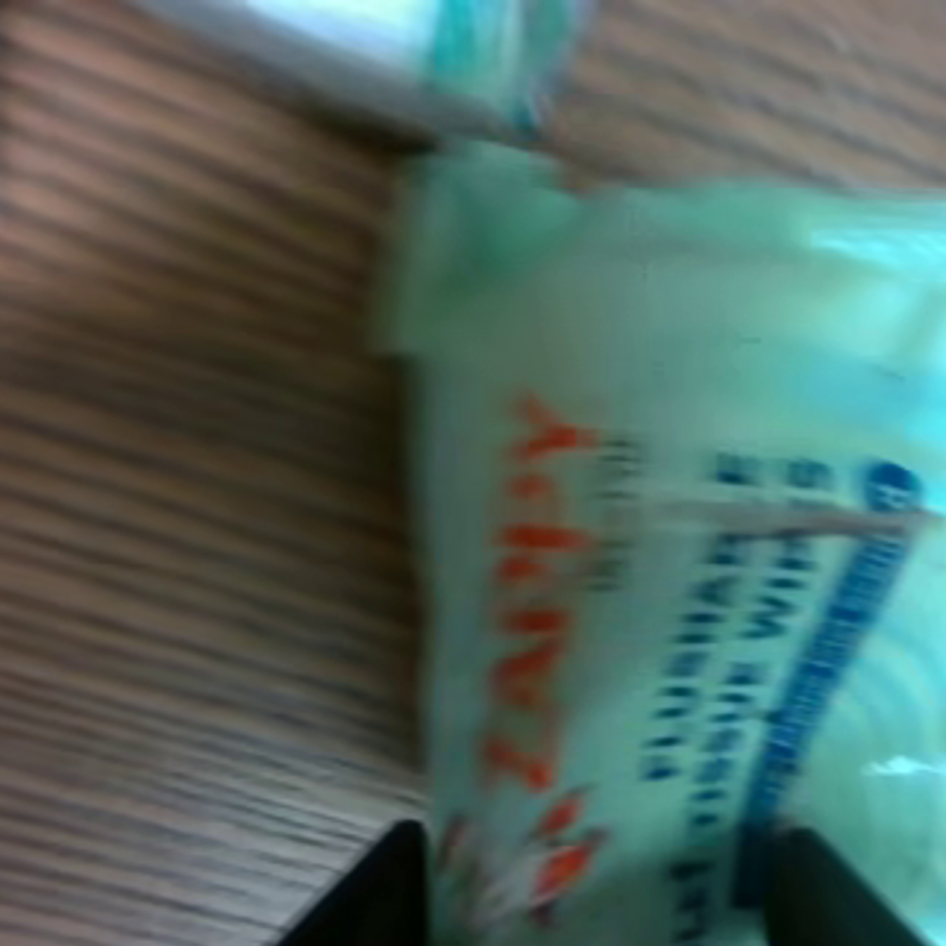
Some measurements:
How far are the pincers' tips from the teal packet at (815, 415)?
4.9 centimeters.
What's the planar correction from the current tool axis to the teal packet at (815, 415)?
1.9 centimeters right, 4.3 centimeters up.
